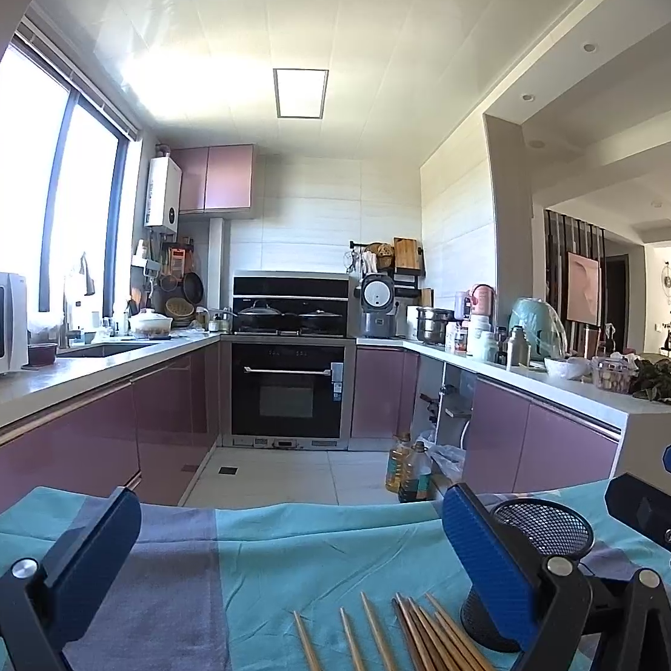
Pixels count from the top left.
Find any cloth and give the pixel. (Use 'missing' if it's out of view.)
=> column 286, row 556
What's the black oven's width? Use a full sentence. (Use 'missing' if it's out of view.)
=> The real-world width of the black oven is close to 0.75m.
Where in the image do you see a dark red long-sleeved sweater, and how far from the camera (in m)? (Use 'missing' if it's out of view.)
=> missing
